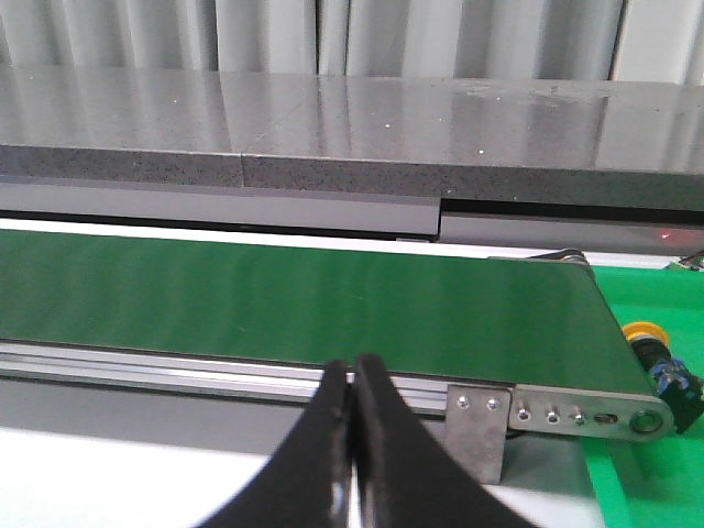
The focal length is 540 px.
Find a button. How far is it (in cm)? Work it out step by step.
Location: (657, 354)
Endpoints: (645, 322), (696, 418)
Size in pixels = √((696 − 645)² + (418 − 322)²) = 109 px
True size ≈ 7.9 cm
Depth = focal length × true size ÷ size in pixels = 540 × 7.9 ÷ 109 = 39.1 cm
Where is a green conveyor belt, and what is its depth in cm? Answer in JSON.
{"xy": [298, 303], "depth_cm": 36.8}
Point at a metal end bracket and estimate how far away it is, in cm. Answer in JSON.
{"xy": [572, 413], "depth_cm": 28.7}
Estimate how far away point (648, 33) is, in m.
1.047
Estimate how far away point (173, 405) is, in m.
0.382
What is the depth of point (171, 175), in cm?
61.8
